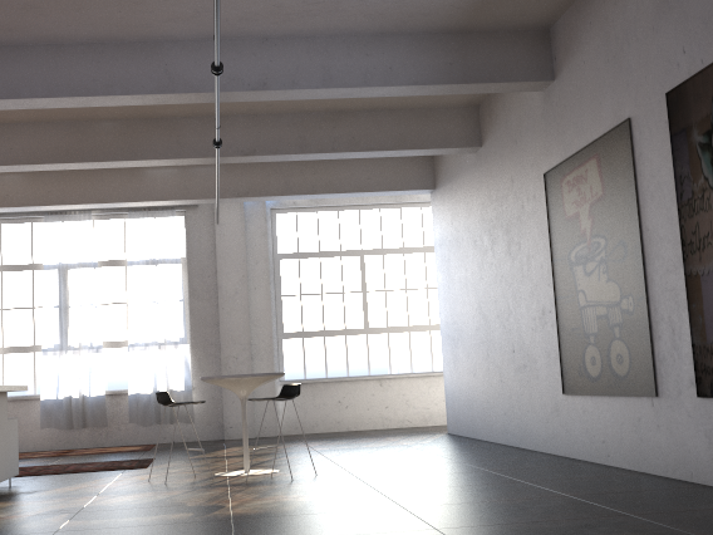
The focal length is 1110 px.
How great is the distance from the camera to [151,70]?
9885 millimetres

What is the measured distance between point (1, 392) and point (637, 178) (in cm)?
590

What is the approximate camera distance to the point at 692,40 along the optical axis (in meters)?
7.41

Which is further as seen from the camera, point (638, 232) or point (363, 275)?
point (363, 275)

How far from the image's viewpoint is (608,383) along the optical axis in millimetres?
9363

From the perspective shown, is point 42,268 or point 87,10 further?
point 42,268

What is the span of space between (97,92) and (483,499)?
16.4ft

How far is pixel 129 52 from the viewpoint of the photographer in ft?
32.4

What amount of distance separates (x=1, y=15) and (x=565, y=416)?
6.20m

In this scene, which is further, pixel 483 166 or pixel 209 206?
pixel 209 206

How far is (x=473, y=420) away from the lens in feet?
47.1

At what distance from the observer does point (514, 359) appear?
12.3 metres

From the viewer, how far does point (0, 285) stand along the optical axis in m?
17.9

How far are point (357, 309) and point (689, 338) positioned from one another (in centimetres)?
1124

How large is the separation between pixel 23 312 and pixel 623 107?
12.0 m

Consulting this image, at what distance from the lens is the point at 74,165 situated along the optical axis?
12.7 m

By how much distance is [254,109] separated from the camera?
12.7m

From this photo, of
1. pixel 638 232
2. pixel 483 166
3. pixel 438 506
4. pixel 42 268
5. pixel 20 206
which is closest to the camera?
pixel 438 506

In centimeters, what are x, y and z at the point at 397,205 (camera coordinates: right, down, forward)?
(69, -107, 1900)

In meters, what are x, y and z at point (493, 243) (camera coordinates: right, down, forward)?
(1.58, -0.29, 12.87)

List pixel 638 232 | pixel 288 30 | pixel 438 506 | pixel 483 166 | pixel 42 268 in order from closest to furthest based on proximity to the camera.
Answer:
1. pixel 438 506
2. pixel 638 232
3. pixel 288 30
4. pixel 483 166
5. pixel 42 268

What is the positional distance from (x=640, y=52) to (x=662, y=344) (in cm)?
216

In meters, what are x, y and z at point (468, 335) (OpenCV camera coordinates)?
(1.44, 0.87, 14.40)
